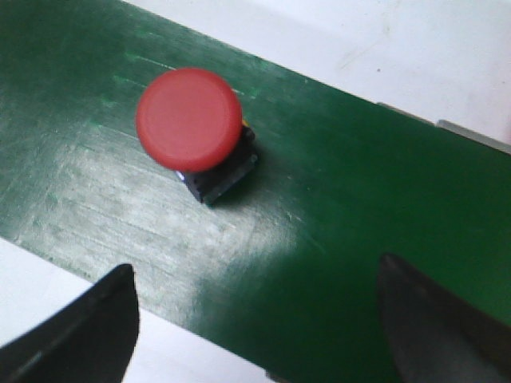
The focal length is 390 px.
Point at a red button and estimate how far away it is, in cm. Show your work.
Location: (188, 112)
Opposite edges: (136, 119), (241, 119)
Span in the image = 241 - 136 = 105 px
True span ≈ 3.7 cm
Distance = focal length · true span / span in the image = 390 · 3.7 / 105 = 13.7 cm
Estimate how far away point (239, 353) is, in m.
0.193
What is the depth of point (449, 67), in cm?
29.0
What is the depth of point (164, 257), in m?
0.204
